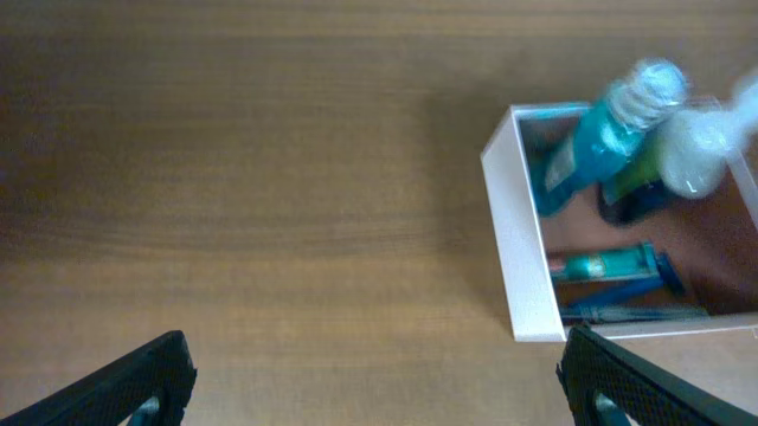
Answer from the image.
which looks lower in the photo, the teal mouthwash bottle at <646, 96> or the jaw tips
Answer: the jaw tips
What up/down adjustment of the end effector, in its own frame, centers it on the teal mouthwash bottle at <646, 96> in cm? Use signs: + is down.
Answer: -3.3
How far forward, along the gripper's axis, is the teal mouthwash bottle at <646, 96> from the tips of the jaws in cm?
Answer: 18.1
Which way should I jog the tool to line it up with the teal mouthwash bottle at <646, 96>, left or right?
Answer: right
